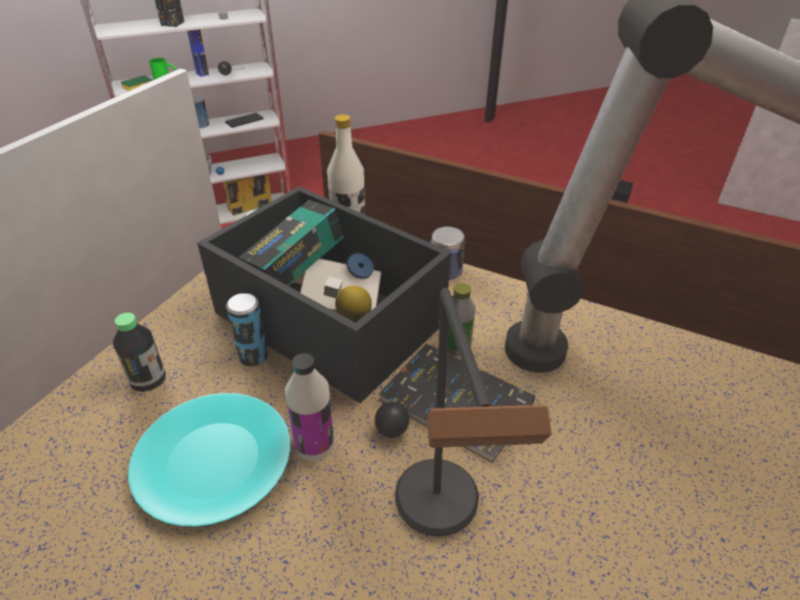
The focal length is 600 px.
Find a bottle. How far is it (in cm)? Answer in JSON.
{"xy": [309, 410], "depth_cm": 85.9}
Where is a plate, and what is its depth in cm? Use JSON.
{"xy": [209, 459], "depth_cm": 93.4}
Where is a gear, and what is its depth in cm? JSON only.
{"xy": [356, 270], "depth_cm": 114.9}
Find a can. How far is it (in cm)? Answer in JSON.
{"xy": [247, 329], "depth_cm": 102.7}
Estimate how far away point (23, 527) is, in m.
0.850
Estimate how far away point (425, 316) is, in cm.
109.5
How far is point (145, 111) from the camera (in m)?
1.324
